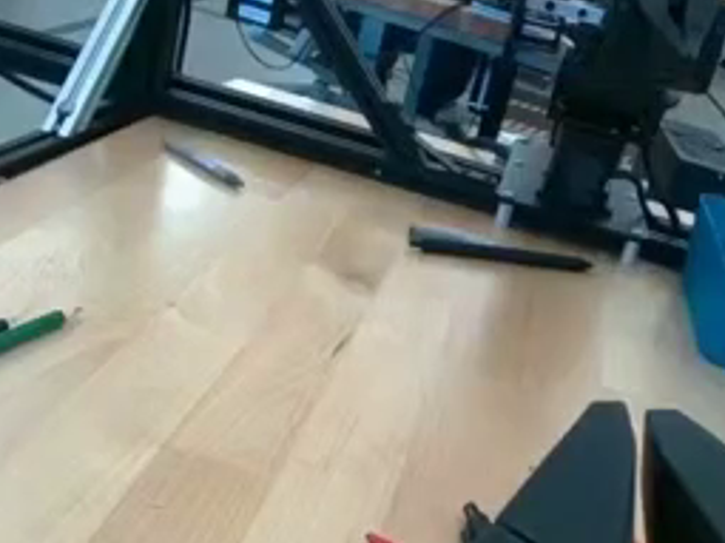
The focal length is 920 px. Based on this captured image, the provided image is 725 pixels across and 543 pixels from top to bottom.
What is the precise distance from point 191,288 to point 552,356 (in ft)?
0.676

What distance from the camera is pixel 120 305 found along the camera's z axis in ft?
1.618

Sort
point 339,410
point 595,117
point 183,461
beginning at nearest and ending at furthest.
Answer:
point 183,461 < point 339,410 < point 595,117

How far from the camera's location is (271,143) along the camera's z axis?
2.544ft

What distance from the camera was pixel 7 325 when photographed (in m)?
0.441

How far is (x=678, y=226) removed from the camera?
75.4 cm

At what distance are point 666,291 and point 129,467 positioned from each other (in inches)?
17.57

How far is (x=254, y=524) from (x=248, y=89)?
21.78 inches

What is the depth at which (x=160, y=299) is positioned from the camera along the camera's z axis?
0.504 m

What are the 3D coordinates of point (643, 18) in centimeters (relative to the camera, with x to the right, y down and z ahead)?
(17.0, -15.4, 54.3)

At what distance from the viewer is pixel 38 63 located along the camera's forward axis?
2.614 ft

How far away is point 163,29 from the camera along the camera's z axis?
76.4cm

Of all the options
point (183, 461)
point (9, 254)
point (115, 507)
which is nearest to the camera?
point (115, 507)

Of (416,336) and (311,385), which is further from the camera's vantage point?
(416,336)

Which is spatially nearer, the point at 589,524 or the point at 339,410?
the point at 589,524

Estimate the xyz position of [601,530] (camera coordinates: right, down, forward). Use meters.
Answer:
(0.019, 0.021, 0.073)

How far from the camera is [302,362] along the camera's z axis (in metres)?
0.473

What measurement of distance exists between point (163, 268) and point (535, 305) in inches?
9.12

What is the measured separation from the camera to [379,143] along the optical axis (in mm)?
763

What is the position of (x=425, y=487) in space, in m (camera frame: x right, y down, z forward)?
(0.028, 0.093, 0.396)

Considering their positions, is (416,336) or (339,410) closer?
(339,410)

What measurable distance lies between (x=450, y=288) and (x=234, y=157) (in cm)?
23.0
